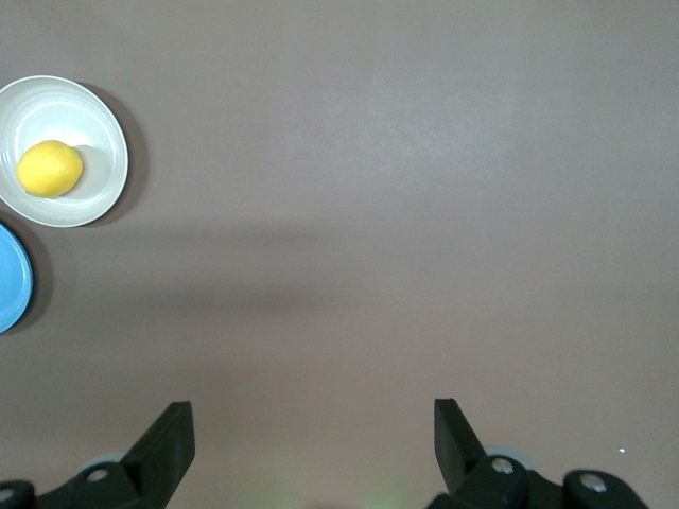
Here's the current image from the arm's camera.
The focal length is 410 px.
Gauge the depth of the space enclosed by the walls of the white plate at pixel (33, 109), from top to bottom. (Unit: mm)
16 millimeters.
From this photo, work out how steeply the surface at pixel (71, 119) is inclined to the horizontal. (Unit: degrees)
3°.
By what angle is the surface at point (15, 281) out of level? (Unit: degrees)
11°.
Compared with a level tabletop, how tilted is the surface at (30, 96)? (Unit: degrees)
26°.
